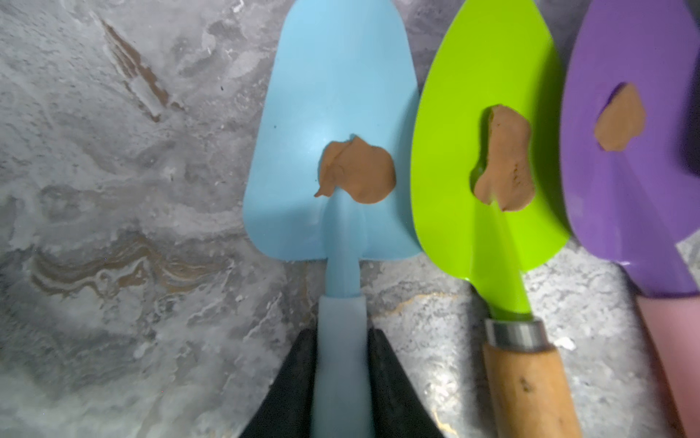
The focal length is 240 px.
Seen from the reverse side of a transparent slide of this photo, which side of the purple trowel @ (633, 190) is the light-blue hand trowel @ (343, 87) on: left or right?
(1) right
(2) left
Answer: (1)
Would pushing the light-blue hand trowel @ (343, 87) away from the purple trowel @ (633, 190) send it rightward in this image?
(1) no
(2) yes
Answer: (1)
Turn the image a quarter turn anticlockwise: which of the light-blue hand trowel @ (343, 87) or the purple trowel @ (633, 190) is then nearer the left-hand edge?
(1) the light-blue hand trowel
(2) the purple trowel
Answer: (1)
